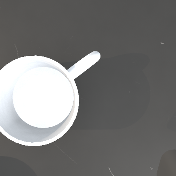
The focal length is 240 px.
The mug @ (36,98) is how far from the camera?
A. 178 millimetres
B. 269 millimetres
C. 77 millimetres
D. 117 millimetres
B
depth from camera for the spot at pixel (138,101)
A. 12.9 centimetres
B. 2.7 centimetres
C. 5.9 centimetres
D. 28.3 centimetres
D
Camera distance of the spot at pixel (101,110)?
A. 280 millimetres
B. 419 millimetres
A
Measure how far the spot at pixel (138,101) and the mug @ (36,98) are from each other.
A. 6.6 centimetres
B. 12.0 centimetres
B
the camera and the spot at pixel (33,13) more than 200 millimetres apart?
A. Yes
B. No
A
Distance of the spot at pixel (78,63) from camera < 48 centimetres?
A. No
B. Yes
B
